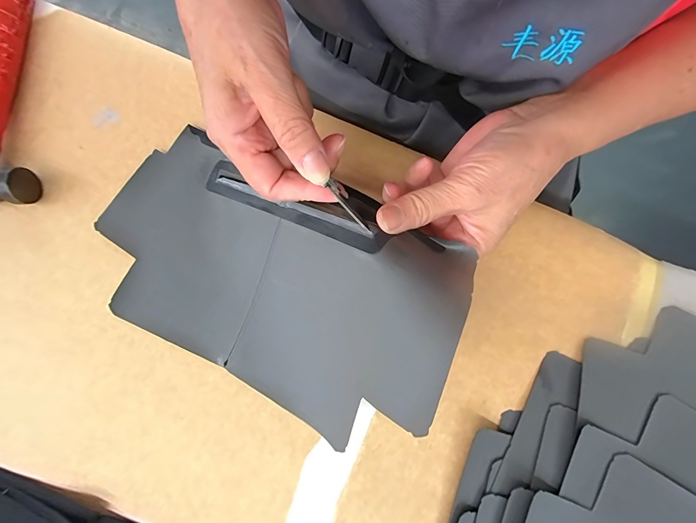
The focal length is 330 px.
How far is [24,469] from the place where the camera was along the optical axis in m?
0.233

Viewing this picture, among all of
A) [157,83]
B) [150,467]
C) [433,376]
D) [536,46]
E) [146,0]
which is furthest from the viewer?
[146,0]

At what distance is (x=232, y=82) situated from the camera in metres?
0.169

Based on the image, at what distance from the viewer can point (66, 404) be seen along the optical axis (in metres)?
0.245

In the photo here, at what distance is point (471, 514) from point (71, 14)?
1.792 ft

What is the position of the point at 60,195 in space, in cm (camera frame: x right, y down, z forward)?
(-24.3, -5.6, 27.8)

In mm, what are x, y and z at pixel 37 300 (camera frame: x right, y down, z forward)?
(-249, 31, 265)

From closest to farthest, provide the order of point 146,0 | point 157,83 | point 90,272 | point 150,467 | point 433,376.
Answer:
point 433,376 → point 150,467 → point 90,272 → point 157,83 → point 146,0

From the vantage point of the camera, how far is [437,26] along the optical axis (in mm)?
180

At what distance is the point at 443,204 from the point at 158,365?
0.774 feet

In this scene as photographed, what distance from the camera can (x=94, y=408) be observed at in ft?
0.801

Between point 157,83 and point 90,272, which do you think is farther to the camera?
point 157,83

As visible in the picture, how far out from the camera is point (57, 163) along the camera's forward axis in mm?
285

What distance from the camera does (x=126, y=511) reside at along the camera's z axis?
0.754 ft

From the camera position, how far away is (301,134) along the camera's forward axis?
17.7 centimetres

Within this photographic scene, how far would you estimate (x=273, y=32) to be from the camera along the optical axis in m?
0.163

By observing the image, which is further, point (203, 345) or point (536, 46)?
point (203, 345)

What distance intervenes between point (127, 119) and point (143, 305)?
167 mm

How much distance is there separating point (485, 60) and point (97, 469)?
0.377 meters

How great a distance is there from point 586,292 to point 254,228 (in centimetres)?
26.6

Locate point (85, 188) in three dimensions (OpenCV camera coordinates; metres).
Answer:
(-0.222, -0.062, 0.279)

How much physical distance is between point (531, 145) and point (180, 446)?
303 mm

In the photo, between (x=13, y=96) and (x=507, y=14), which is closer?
(x=507, y=14)
